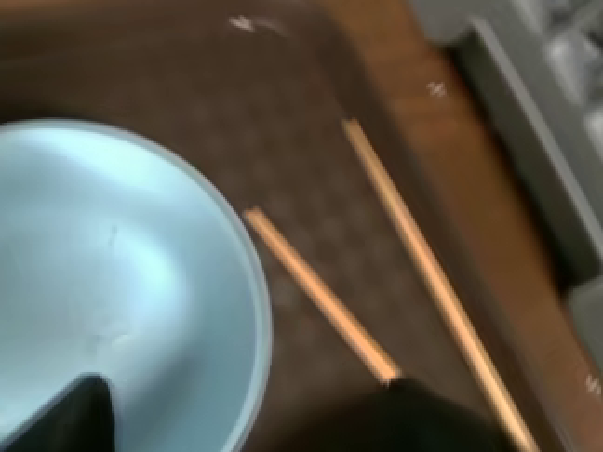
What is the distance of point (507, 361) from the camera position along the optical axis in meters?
0.290

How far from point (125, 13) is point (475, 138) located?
0.644 ft

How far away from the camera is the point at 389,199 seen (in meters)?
0.290

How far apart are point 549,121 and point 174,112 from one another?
7.21 inches

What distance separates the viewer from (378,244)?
28.1cm

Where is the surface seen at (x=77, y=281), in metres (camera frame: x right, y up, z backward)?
(-0.076, -0.019, -0.201)

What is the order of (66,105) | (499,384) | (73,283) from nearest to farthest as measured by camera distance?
(73,283), (66,105), (499,384)

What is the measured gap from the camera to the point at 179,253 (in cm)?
19.8

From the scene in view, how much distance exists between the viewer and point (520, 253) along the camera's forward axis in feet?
1.064

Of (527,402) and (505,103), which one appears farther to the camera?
(505,103)

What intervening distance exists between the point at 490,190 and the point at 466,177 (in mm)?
16

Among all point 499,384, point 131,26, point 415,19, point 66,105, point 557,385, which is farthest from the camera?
point 415,19

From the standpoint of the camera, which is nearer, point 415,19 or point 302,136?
point 302,136

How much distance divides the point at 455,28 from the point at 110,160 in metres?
0.224

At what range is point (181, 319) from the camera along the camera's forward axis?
7.93 inches

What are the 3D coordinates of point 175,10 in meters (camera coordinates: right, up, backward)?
(-0.058, 0.100, -0.270)

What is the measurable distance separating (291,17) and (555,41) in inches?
5.01

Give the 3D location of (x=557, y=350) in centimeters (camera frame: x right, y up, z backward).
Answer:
(12.5, -6.1, -31.3)

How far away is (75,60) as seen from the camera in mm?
244

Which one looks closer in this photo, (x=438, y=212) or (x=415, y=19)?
(x=438, y=212)

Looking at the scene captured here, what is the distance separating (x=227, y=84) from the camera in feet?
0.899

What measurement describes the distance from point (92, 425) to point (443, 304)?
225mm

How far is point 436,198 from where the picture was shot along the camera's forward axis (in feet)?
0.999
